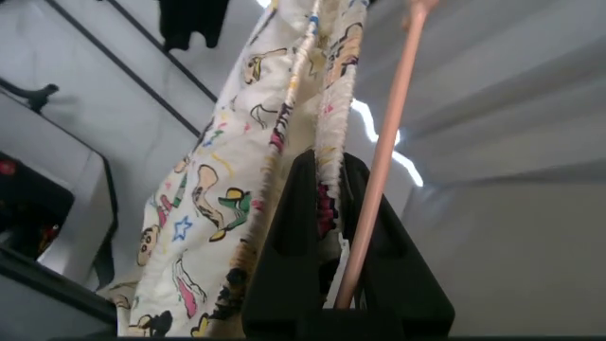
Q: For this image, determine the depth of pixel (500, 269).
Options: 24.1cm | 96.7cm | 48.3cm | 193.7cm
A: 96.7cm
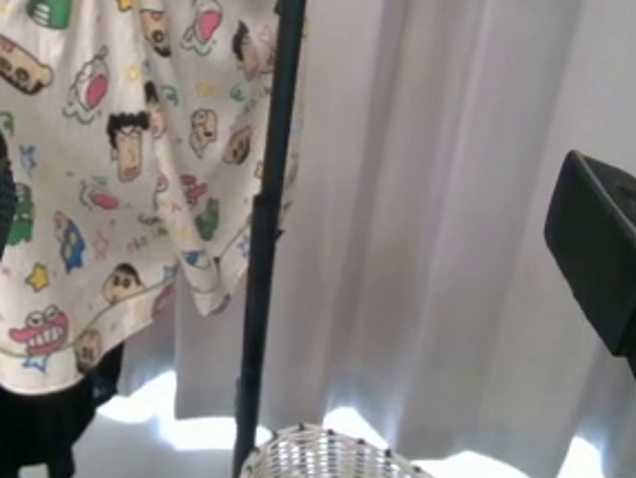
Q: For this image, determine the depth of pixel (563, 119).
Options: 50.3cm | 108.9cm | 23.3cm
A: 108.9cm
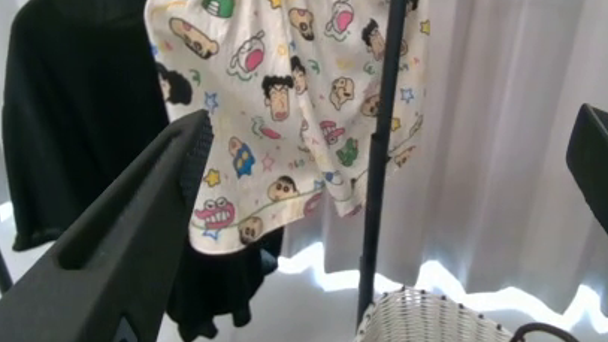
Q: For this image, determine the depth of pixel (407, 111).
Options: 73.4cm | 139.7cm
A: 73.4cm
